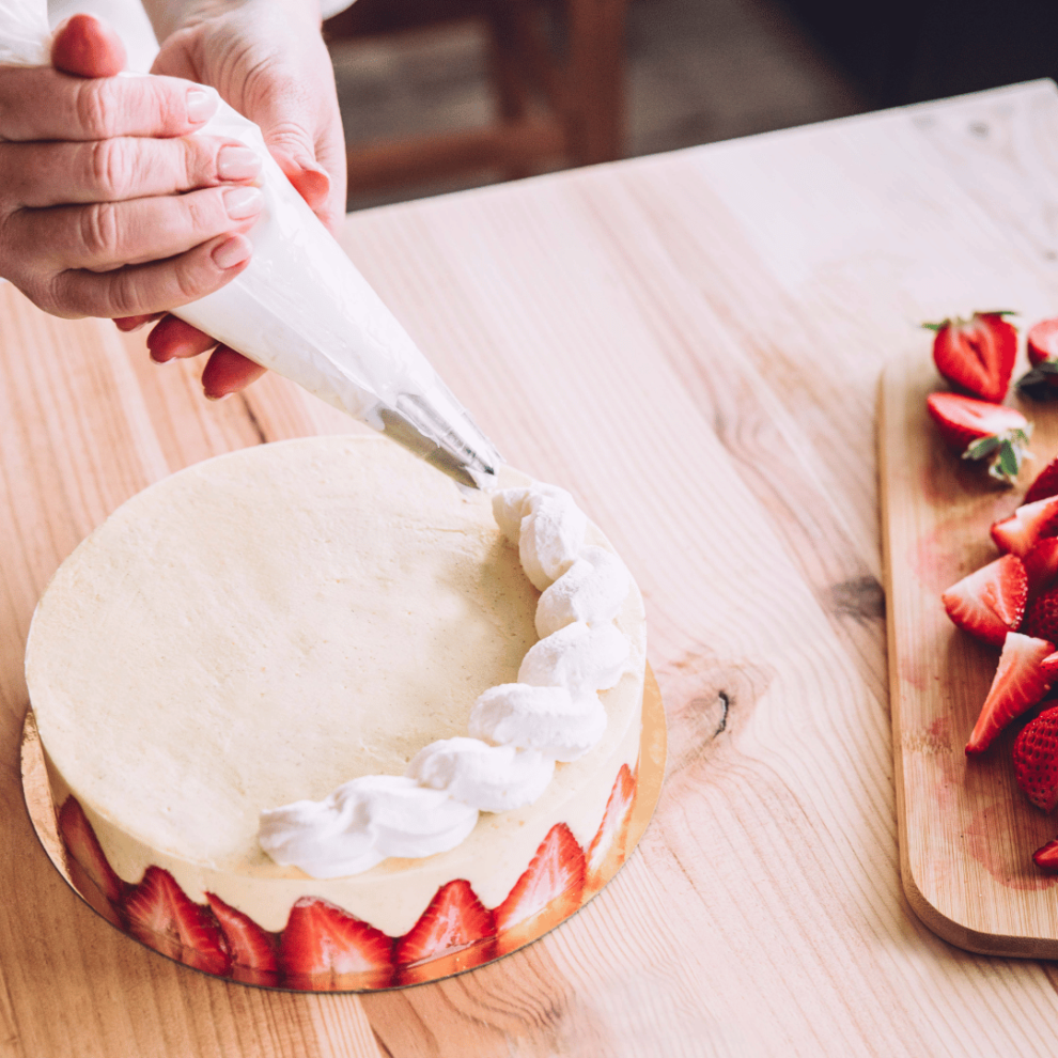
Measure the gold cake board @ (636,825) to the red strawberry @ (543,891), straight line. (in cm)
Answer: 4.6 centimeters.
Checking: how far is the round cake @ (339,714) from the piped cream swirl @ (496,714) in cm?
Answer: 5.7 centimeters.
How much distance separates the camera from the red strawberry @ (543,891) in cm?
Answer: 58.7 centimeters.
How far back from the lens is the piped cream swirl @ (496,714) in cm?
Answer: 55.6 centimeters.
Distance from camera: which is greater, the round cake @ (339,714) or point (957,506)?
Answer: Point (957,506).
